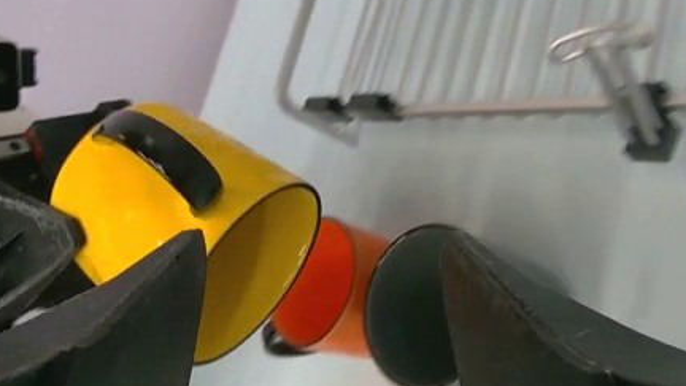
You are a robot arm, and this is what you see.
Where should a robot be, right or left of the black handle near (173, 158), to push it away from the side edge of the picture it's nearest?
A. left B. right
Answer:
A
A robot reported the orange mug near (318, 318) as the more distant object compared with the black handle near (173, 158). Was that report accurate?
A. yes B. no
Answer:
A
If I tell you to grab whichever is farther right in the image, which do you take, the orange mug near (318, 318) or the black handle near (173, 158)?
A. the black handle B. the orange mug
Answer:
B
